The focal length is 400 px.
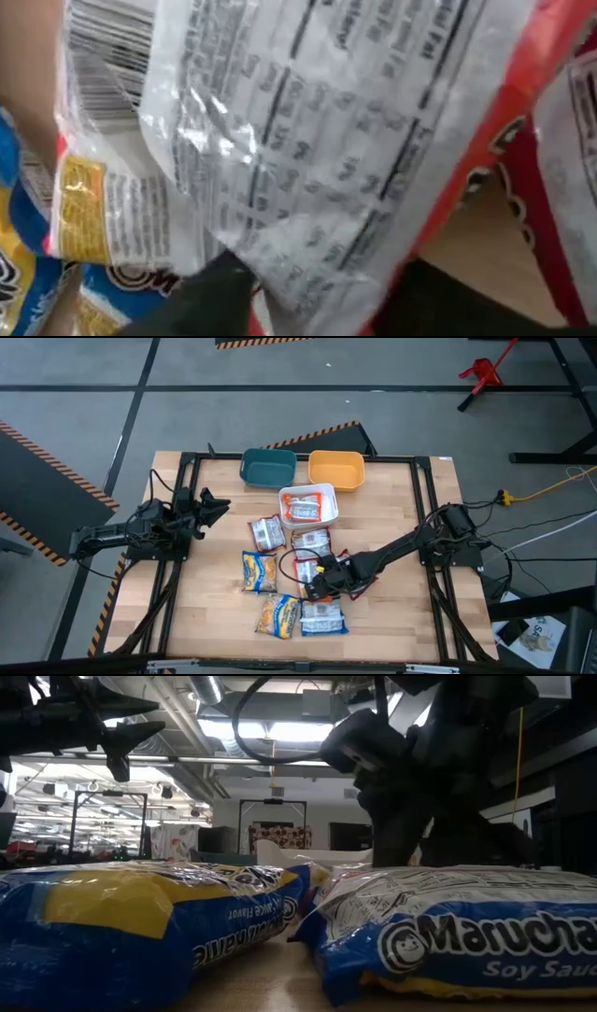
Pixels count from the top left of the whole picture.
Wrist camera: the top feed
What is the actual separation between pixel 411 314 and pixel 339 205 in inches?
0.99

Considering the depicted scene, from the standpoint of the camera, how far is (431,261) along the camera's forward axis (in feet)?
0.394

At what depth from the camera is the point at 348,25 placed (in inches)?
2.56

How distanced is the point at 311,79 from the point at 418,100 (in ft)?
0.058

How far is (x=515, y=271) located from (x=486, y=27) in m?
0.078

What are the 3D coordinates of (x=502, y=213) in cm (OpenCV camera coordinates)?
(5.5, 1.2, 11.1)

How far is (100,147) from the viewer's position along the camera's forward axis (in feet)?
0.323

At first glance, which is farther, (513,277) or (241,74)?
(513,277)

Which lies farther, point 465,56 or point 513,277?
point 513,277

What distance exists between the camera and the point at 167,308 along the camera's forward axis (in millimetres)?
63

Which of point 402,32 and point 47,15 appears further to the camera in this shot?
point 47,15

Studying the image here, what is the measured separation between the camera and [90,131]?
98 millimetres

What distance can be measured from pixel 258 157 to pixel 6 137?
127mm

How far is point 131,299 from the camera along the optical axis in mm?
126

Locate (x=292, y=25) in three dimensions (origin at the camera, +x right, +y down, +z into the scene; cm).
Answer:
(-0.1, -2.3, 6.7)

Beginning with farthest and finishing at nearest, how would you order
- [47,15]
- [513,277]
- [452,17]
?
[47,15]
[513,277]
[452,17]

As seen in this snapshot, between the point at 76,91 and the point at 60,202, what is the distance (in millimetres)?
31

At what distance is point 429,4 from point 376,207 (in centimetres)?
3.4

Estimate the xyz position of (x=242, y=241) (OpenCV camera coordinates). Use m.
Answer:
(-0.012, 0.015, 0.081)

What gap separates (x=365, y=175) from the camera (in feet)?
0.233

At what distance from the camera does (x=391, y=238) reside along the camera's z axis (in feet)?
0.249

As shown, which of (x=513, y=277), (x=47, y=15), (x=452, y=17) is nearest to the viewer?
(x=452, y=17)

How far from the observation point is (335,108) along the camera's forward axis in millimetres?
68
